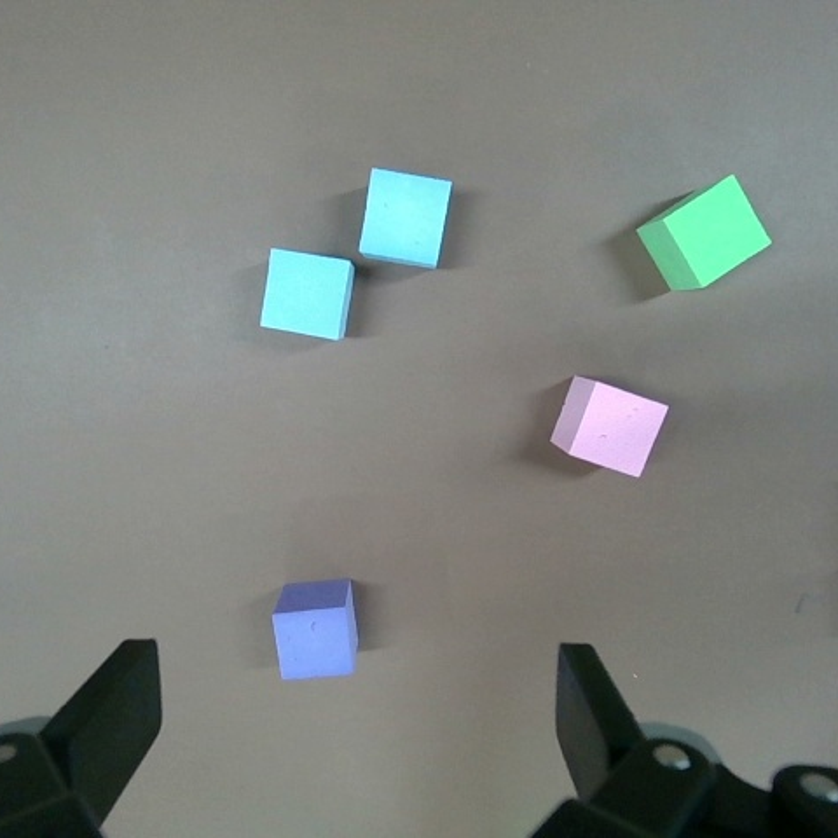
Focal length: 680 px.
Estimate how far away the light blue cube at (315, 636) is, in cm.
57.8
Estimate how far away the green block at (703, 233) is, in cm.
50.8
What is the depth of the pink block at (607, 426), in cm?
53.1
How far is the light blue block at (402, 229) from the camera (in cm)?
49.5
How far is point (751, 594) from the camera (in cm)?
60.6
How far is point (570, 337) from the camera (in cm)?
57.1
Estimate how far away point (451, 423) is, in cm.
58.3
